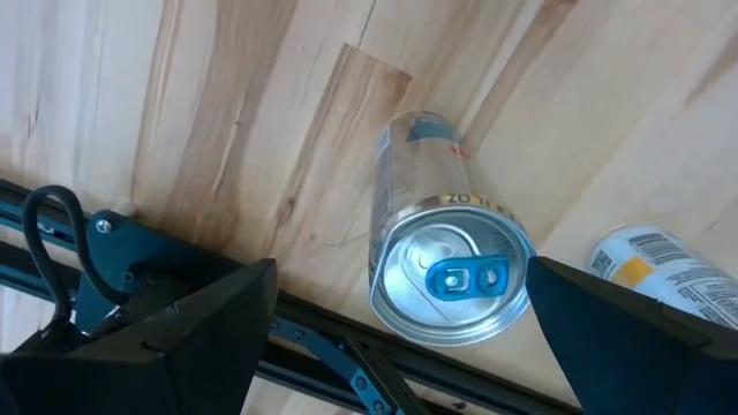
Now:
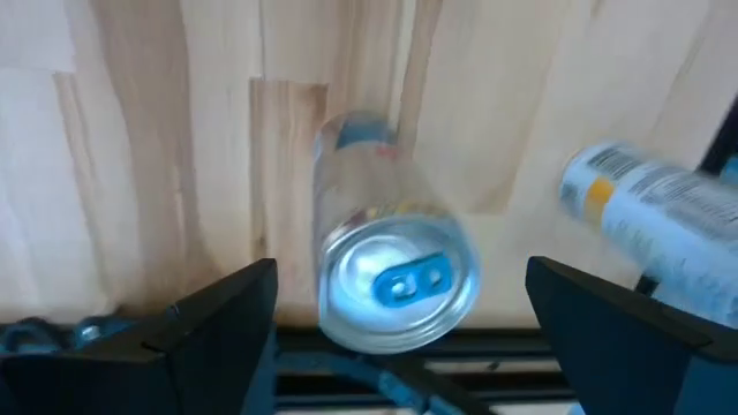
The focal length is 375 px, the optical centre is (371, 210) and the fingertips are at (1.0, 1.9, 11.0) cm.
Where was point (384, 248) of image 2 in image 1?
[449, 237]
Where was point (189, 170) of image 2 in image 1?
[254, 106]
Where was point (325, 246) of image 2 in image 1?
[392, 221]
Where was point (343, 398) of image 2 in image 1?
[309, 381]
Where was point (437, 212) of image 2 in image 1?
[507, 215]
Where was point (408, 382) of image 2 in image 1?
[379, 388]
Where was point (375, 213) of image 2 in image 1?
[449, 200]
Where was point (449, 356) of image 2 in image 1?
[427, 379]
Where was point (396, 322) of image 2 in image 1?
[438, 315]
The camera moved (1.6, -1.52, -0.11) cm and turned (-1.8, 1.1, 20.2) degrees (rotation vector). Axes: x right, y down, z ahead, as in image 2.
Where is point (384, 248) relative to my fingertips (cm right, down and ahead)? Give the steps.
Match in image 1: (449, 237)
Lens distortion: small
Without the rotation = (449, 237) rotated by (1.8, -1.1, -20.2) degrees = (444, 198)
Disparity in x = 444 − 384 = 60 px
Pixels from centre = 444 − 371 = 73 px
Depth = (focal length × move right − pixels from centre × move ahead) ÷ disparity = (375 × 1.6 − 73 × (-0.11)) ÷ 60 = (600 − (-8.03)) ÷ 60 = 608.03 ÷ 60 = 10.1 cm
Right of the camera = (x − centre x) × depth ÷ focal length = (384 − 371) × 10.1 ÷ 375 = 0.4 cm
Down from the camera = (y − centre y) × depth ÷ focal length = (248 − 210) × 10.1 ÷ 375 = 1.0 cm
Offset = (right, down, depth) − fingertips = (0.4, 1.0, 10.1) − (1.0, 1.9, 11.0) = (-0.6, -0.9, -0.9) cm
If I closed now, would that point be between the fingertips? maybe
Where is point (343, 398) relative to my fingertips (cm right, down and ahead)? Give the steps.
Match in image 1: (309, 381)
Lens distortion: small
Without the rotation = (309, 381) rotated by (1.8, -1.1, -20.2) degrees = (363, 379)
Disparity in x = 363 − 343 = 20 px
Pixels from centre = 363 − 371 = -8 px
Depth = (focal length × move right − pixels from centre × move ahead) ÷ disparity = (375 × 1.6 − (-8) × (-0.11)) ÷ 20 = (600 − 0.88) ÷ 20 = 599.12 ÷ 20 = 30.0 cm
Right of the camera = (x − centre x) × depth ÷ focal length = (343 − 371) × 30.0 ÷ 375 = -2.2 cm
Down from the camera = (y − centre y) × depth ÷ focal length = (398 − 210) × 30.0 ÷ 375 = 15.0 cm
Offset = (right, down, depth) − fingertips = (-2.2, 15.0, 30.0) − (1.0, 1.9, 11.0) = (-3.2, 13.1, 19.0) cm
If I closed now, would that point be between the fingertips? no
